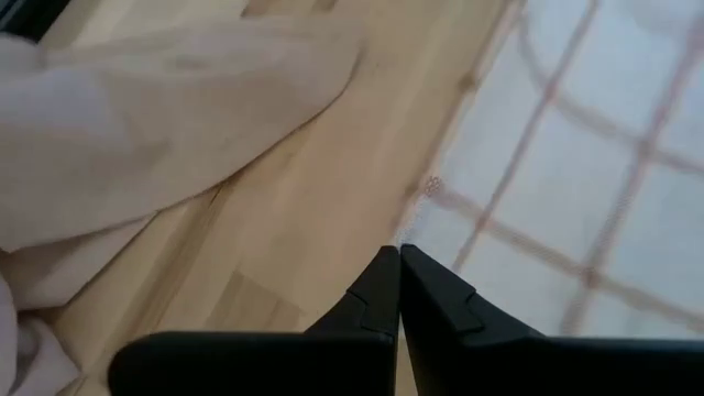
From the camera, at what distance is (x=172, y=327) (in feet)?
0.591

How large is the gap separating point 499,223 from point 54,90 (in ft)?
0.740

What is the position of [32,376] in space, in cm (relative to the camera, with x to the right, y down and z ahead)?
(-15.2, 8.2, 16.6)

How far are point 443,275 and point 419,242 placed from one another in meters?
0.091

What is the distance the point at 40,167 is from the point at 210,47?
0.114 m

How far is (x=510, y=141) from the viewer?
17.9 cm

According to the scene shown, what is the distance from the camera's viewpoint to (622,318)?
15.0cm

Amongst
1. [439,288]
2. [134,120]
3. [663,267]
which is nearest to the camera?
[439,288]

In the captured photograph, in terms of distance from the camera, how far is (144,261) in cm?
19.3

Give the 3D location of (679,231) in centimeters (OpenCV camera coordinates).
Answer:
(14.4, 1.3, 15.7)

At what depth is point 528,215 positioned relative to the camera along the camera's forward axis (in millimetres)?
167

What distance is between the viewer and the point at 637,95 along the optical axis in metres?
0.176

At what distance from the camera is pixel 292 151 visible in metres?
0.198

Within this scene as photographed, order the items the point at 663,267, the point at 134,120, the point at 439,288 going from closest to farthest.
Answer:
1. the point at 439,288
2. the point at 663,267
3. the point at 134,120

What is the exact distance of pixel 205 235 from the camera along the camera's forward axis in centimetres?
19.2

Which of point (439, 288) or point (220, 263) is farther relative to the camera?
point (220, 263)

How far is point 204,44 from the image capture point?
22.4 centimetres

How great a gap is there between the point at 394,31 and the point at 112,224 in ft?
0.631

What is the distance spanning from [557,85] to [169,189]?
0.700ft

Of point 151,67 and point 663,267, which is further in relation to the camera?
point 151,67

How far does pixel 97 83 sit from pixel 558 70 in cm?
24.0

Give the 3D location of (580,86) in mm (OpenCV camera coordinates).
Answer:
(116, -59, 181)
